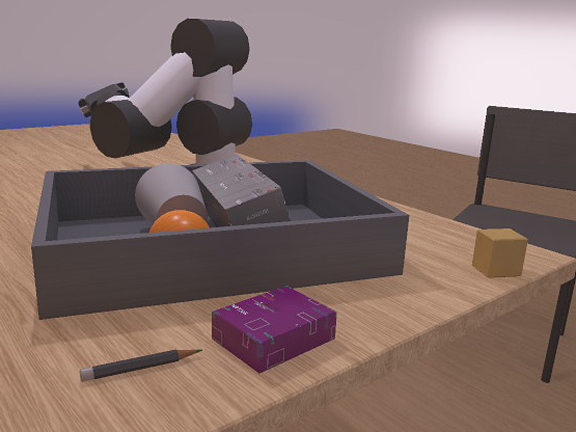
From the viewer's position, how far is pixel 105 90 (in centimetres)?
102.2

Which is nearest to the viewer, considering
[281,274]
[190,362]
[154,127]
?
[190,362]

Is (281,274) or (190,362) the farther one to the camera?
(281,274)

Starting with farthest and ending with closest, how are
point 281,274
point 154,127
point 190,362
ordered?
point 154,127, point 281,274, point 190,362

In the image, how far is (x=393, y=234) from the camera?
25.03 inches

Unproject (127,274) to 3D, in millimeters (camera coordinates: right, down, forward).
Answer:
(-158, 58, 538)

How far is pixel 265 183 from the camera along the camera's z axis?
0.658m

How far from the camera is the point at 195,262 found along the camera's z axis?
0.559 metres

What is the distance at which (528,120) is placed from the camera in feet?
6.746

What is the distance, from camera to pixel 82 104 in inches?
40.69

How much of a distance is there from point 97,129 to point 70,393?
22.81 inches

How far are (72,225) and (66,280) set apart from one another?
0.879ft

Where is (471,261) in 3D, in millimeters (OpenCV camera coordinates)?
(235, 58, 709)

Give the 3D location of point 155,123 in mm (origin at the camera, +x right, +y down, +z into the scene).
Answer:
(-221, -155, 911)

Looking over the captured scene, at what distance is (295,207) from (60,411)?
549 millimetres

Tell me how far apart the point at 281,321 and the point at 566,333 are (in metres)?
2.067

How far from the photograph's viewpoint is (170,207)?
2.166ft

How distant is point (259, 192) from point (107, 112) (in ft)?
1.261

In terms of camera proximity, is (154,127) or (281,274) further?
(154,127)

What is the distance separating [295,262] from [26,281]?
11.64 inches

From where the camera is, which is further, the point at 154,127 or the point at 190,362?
the point at 154,127

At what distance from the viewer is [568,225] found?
2007 millimetres

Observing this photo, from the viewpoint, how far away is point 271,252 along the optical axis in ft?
1.926
